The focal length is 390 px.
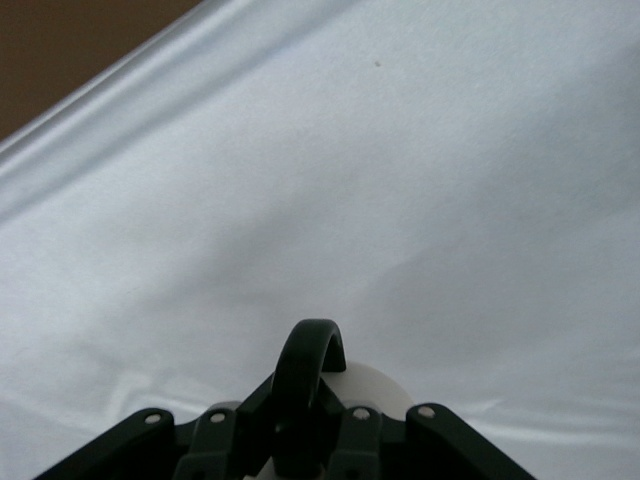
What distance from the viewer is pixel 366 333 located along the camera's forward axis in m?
0.27

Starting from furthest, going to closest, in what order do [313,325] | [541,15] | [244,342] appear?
[244,342]
[541,15]
[313,325]

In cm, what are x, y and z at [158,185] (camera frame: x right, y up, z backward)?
(-10.8, 3.7, -25.5)

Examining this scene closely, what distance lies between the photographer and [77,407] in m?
0.32

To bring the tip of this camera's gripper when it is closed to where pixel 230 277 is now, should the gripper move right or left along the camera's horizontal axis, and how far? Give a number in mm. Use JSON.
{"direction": "left", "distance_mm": 53}

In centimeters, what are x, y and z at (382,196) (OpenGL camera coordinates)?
(3.7, 2.8, -24.2)

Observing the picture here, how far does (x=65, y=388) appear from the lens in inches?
12.49

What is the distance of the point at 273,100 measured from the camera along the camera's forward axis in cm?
23.1

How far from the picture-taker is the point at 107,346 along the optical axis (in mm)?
299

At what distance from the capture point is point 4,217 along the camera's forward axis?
0.27m

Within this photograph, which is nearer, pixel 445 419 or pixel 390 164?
pixel 445 419

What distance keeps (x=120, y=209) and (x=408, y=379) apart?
23.5 centimetres

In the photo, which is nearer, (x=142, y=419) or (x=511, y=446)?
(x=142, y=419)

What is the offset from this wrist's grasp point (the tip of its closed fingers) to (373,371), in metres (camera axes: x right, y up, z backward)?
(0.034, 0.001, -0.010)

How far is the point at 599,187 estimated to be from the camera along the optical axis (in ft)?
0.75

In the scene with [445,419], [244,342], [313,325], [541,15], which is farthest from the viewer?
[244,342]

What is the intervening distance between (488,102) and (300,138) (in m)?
0.11

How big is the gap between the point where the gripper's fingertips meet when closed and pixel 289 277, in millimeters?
108

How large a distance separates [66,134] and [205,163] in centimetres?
9.4

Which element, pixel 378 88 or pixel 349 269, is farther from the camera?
pixel 349 269

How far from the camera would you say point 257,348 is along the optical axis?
0.939 ft

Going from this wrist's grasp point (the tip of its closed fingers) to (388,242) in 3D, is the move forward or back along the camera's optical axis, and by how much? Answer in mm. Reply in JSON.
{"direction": "forward", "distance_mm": 87}

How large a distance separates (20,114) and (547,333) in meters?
0.38

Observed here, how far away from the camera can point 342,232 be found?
0.828ft

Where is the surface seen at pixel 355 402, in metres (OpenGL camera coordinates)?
(0.010, -0.047, -0.112)

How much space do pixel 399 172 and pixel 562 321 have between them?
14.9cm

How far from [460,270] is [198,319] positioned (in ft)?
0.61
